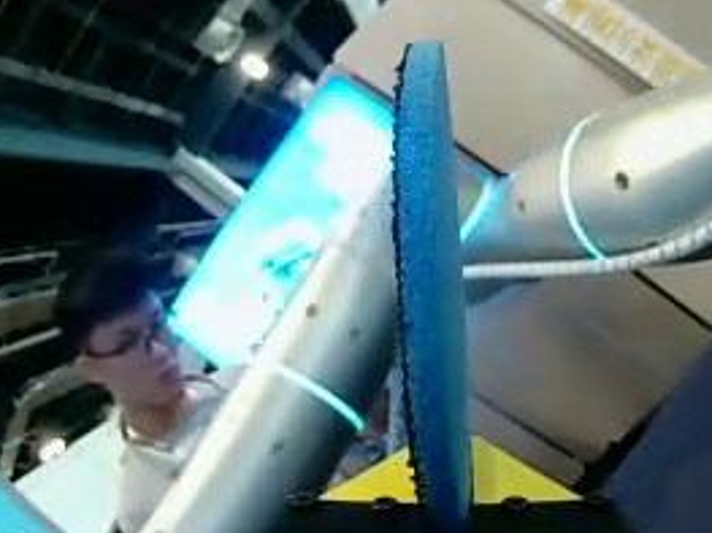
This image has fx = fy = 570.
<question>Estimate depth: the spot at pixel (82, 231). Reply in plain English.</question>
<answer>From the viewpoint of this photo, the spot at pixel (82, 231) is 862.0 centimeters away.</answer>
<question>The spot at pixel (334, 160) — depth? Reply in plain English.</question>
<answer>The distance between the lens and the spot at pixel (334, 160) is 184.5 centimeters.</answer>
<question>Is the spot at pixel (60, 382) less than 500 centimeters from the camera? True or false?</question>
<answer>False</answer>
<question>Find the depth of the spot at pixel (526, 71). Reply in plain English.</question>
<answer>The range from the camera to the spot at pixel (526, 71) is 196.4 centimeters.</answer>
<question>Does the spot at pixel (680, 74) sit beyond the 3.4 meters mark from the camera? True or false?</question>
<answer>False</answer>
